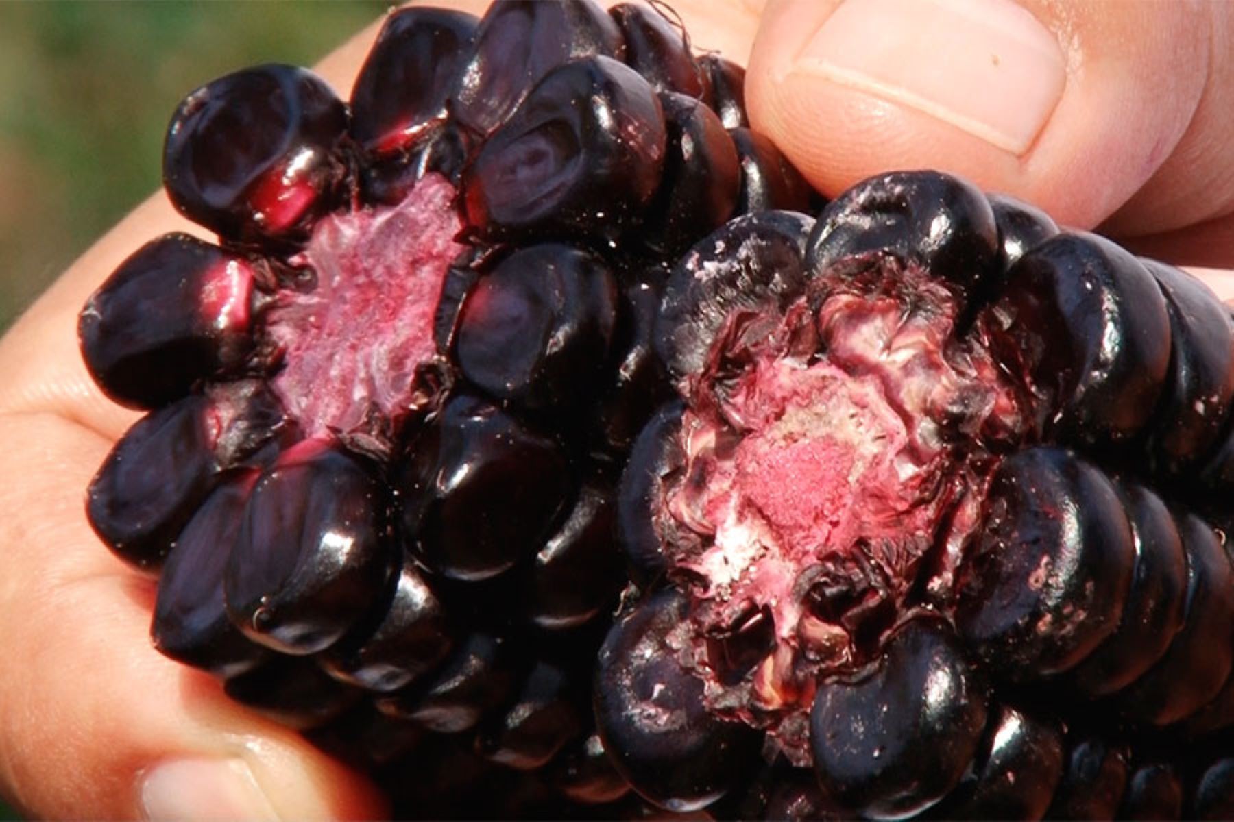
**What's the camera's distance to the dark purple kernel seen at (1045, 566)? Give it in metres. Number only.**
0.130

